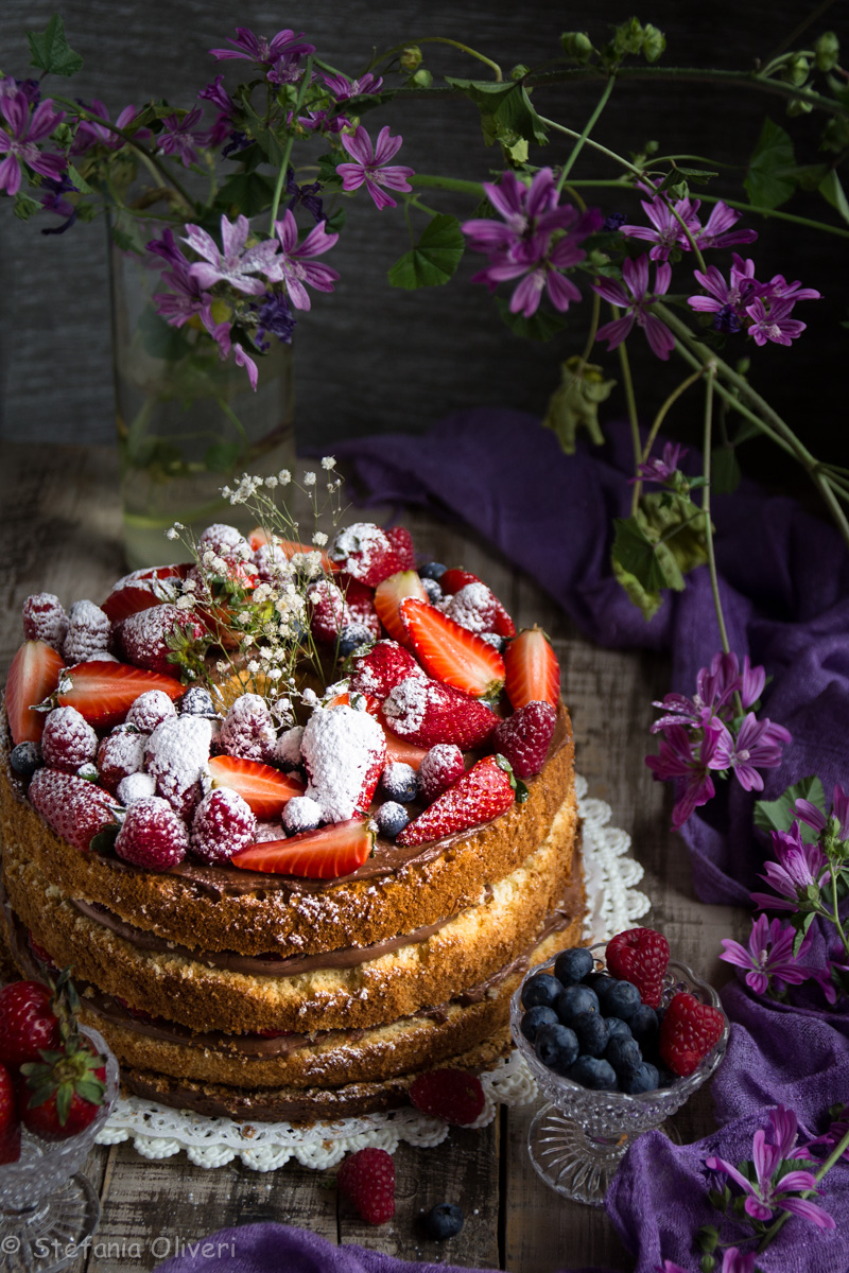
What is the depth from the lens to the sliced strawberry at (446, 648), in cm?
106.7
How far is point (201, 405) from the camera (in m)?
1.23
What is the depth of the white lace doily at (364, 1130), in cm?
102.1
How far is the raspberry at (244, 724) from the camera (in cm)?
101.5
